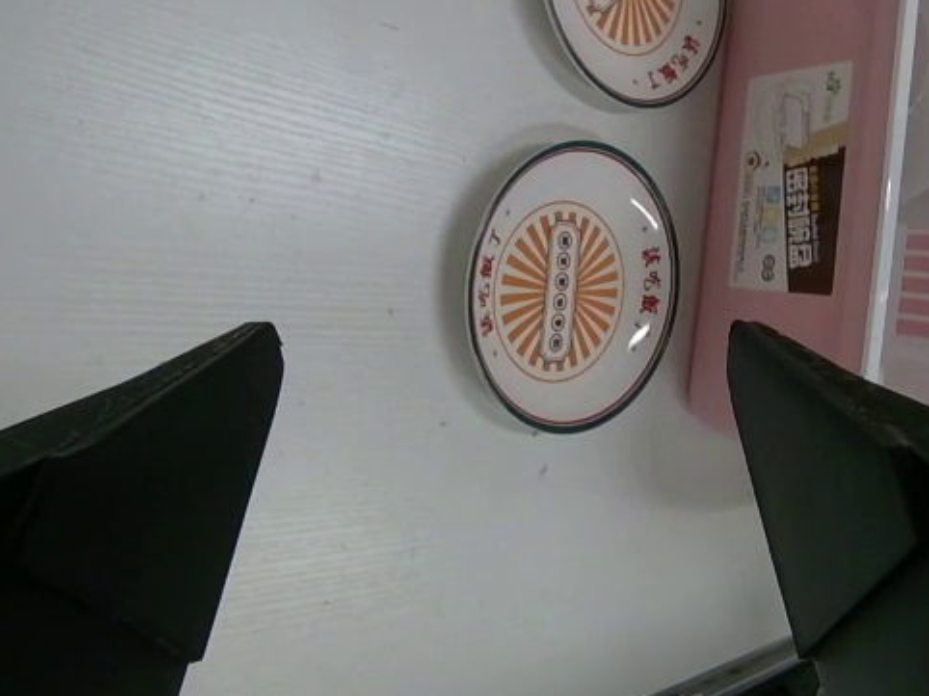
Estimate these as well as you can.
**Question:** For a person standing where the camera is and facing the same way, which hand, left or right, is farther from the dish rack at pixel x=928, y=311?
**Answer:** left

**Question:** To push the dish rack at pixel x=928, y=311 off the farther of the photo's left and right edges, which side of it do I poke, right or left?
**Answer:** right

